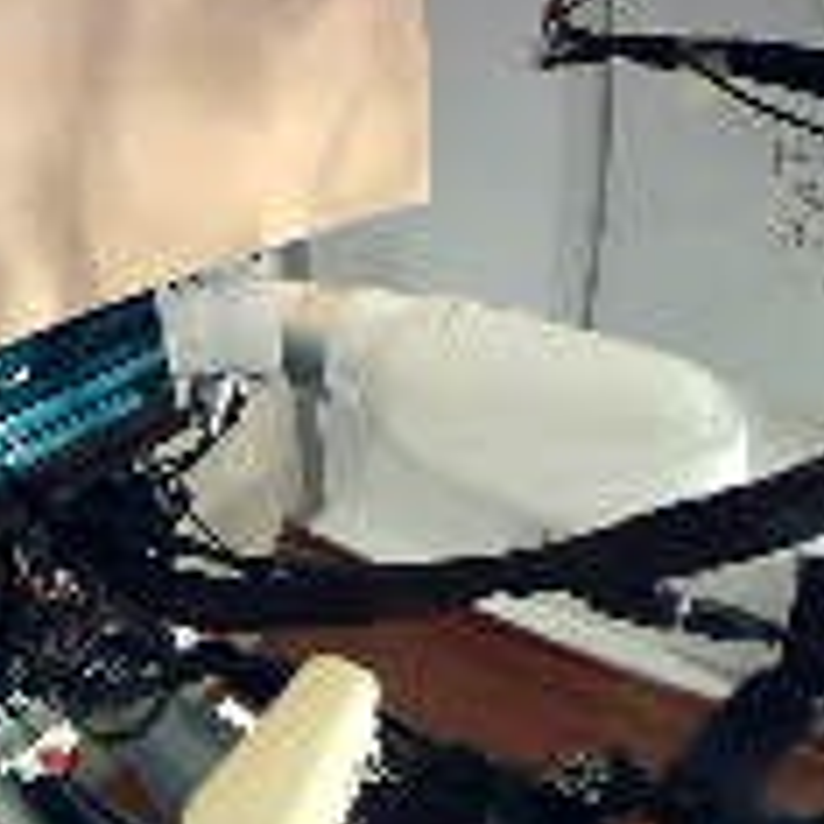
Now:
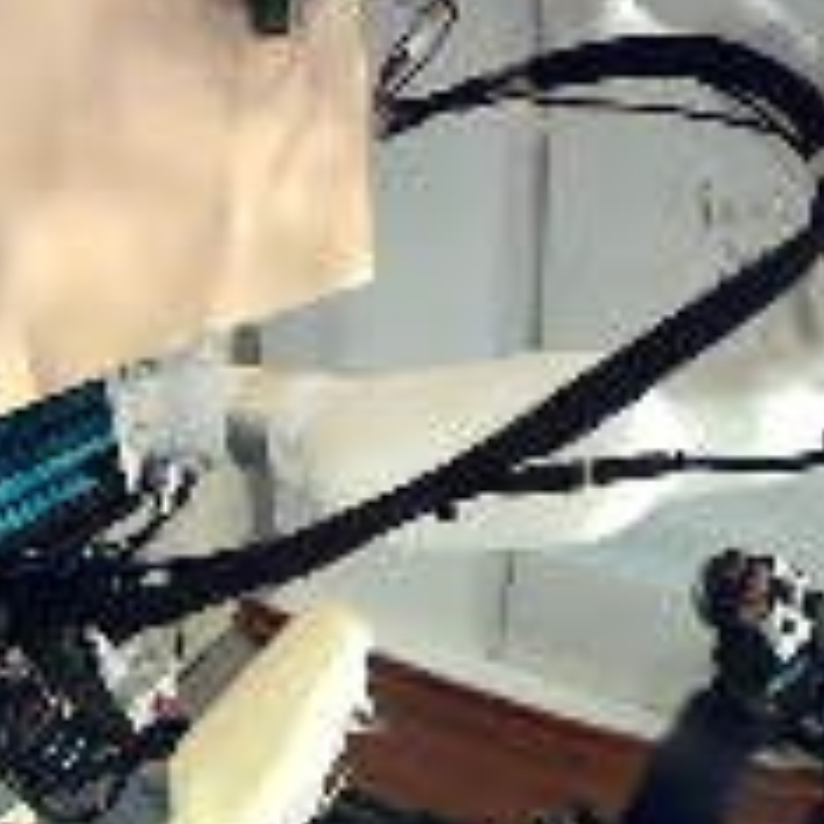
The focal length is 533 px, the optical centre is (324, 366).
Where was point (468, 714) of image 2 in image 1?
[504, 651]
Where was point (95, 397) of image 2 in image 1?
[142, 313]
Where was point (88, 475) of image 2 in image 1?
[137, 391]
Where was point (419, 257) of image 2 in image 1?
[478, 183]
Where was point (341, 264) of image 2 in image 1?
[404, 183]
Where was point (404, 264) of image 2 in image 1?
[463, 190]
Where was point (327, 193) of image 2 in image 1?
[387, 109]
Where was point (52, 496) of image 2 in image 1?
[101, 412]
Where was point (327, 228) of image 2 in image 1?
[386, 146]
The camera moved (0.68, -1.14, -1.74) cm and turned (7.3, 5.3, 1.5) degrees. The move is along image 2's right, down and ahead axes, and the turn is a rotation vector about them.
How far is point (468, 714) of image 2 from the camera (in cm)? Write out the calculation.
Match in image 1: (504, 651)
Lens distortion: too large to triangulate
Depth ≈ 127.6 cm
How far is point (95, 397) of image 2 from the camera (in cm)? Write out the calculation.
Match in image 1: (142, 313)
Lens distortion: too large to triangulate
Depth ≈ 44.7 cm
